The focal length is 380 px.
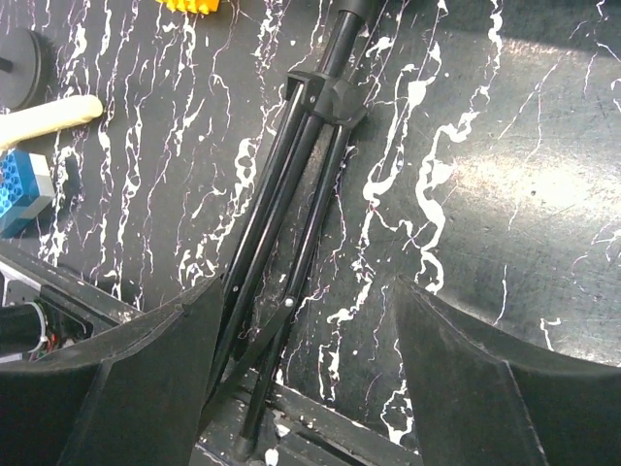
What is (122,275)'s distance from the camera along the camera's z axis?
432mm

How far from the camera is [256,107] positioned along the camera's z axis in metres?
0.343

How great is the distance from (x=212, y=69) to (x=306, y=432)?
345 millimetres

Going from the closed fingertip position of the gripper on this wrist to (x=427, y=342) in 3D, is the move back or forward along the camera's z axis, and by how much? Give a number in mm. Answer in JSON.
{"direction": "back", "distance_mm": 44}

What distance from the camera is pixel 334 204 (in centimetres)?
30.6

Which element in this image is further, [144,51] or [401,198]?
[144,51]

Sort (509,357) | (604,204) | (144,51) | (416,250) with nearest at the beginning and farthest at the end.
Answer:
(509,357), (604,204), (416,250), (144,51)

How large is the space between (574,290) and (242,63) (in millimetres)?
320

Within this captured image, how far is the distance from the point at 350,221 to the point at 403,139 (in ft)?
0.239

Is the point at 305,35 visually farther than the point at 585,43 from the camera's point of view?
Yes

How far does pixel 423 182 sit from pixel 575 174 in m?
0.091

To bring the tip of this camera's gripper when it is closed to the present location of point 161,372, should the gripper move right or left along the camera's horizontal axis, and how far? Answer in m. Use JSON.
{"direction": "left", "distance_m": 0.034}

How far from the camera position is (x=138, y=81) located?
42.2 centimetres

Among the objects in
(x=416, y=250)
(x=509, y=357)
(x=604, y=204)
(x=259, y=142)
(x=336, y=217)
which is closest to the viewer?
(x=509, y=357)

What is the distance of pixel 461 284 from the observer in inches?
10.21

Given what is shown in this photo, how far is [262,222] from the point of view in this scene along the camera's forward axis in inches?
11.91

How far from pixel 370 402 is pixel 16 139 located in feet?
1.815

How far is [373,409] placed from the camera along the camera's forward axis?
0.949 ft

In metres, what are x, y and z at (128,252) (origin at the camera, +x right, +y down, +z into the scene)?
(-0.206, 0.018, 0.428)

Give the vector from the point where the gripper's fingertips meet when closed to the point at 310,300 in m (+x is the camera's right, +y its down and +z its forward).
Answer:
(0.001, 0.033, 0.166)

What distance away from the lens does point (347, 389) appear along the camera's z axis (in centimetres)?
29.9

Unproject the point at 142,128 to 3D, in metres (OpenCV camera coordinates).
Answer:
(-0.187, -0.120, 0.418)

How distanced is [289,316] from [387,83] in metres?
0.199

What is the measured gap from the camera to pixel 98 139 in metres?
0.455

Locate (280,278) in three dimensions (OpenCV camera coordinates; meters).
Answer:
(-0.026, 0.036, 0.329)

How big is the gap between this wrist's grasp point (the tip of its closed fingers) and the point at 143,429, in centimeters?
8.0

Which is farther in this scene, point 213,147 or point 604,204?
point 213,147
